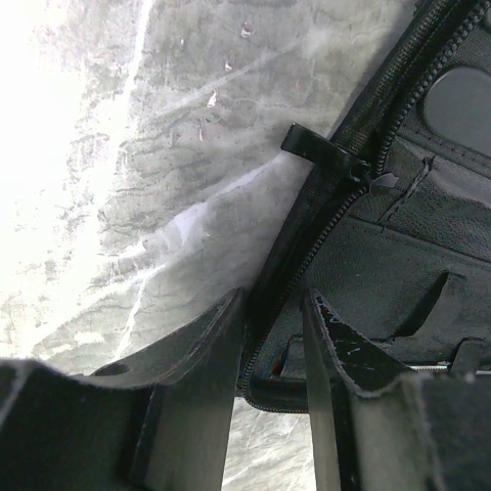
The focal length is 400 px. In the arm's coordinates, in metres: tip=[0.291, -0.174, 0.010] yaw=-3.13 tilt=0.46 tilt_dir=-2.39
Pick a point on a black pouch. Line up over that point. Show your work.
Black pouch: pixel (450, 222)
Going straight down, the gripper lands at: (271, 295)
Offset right in the picture: about 0.075 m
Offset up in the picture: about 0.018 m
Picture right, in the arm's axes = (cos(yaw), sin(yaw)) = (cos(-3.13), sin(-3.13)) = (-1.000, -0.012)
Picture up, in the arm's axes = (-sin(yaw), cos(yaw)) = (0.012, -1.000)
Move = offset right * picture right + offset up * picture up = 0.075 * (-1.000, -0.012) + 0.018 * (0.012, -1.000) = (-0.075, -0.019) m
Goal = tip + move = (0.291, -0.174) + (-0.075, -0.019) = (0.216, -0.193) m
Distance to move = sqrt((-0.075)^2 + (-0.019)^2) = 0.077 m
Lined up to begin with (within 0.02 m)? 0.077 >= 0.02, so no
